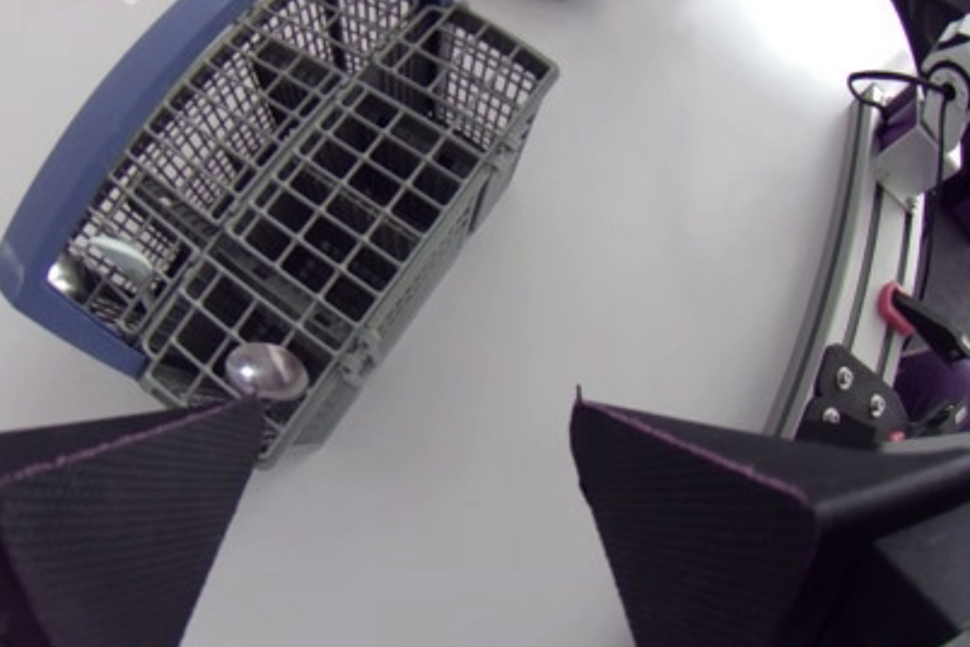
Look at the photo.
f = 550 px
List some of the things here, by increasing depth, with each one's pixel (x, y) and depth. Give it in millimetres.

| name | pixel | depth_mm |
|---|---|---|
| metal spoon | [259, 370] | 181 |
| metal spoon | [63, 276] | 198 |

